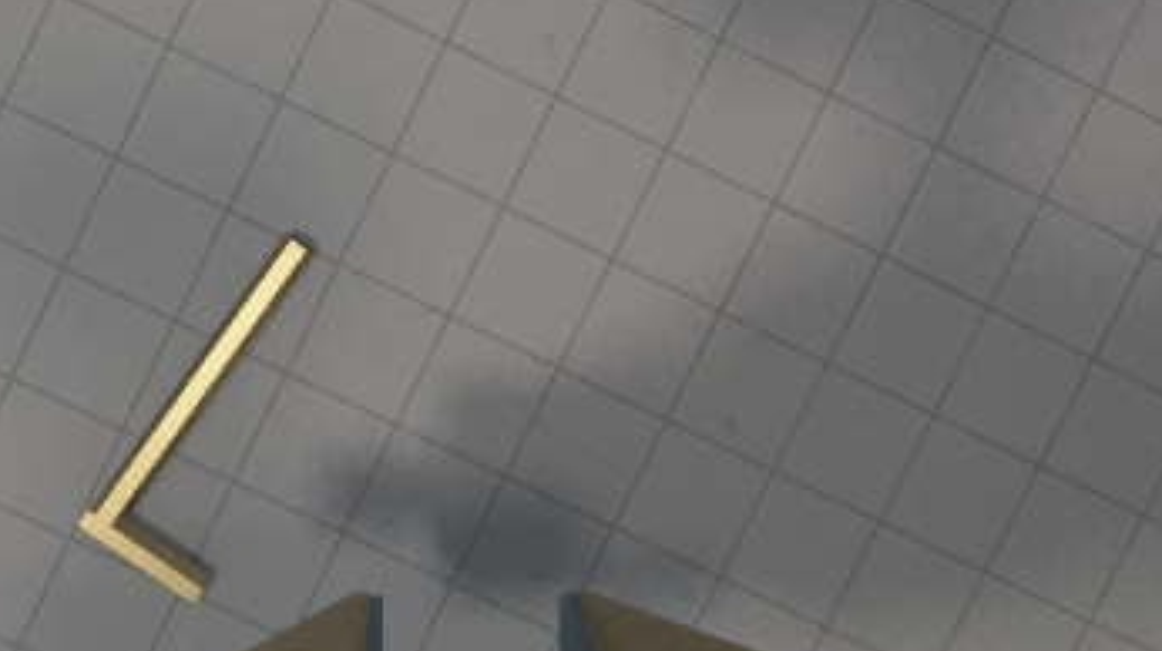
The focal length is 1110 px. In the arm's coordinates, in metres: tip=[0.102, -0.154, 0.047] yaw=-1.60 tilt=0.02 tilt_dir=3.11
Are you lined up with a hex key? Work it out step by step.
Hex key: pixel (179, 421)
Going straight down, the gripper lands at: (456, 527)
Error right in the image: about -0.043 m
Error up in the image: about 0.019 m
Image right, in the arm's axes = (cos(yaw), sin(yaw)) = (cos(-1.60), sin(-1.60)) = (-0.029, -1.000)
Image up, in the arm's axes = (-sin(yaw), cos(yaw)) = (1.000, -0.029)
Move = error right * image right + error up * image up = -0.043 * (-0.029, -1.000) + 0.019 * (1.000, -0.029) = (0.020, 0.042) m
Target = tip + move = (0.102, -0.154) + (0.020, 0.042) = (0.122, -0.112) m
Length of the move = sqrt(0.020^2 + 0.042^2) = 0.047 m
Lined up (within 0.02 m)? 0.047 >= 0.02, so no
